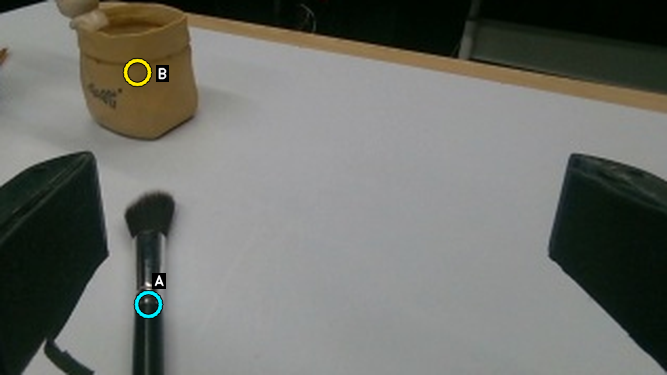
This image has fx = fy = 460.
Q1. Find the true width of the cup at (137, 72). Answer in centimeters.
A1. Looks like 7.7 centimetres.

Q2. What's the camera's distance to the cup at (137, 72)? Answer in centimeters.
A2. 29.8 centimetres from the camera.

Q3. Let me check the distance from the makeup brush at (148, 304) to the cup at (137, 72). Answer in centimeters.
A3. About 16.2 centimetres, straight-line.

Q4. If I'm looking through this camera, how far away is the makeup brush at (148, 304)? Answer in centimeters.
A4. Around 19.3 centimetres.

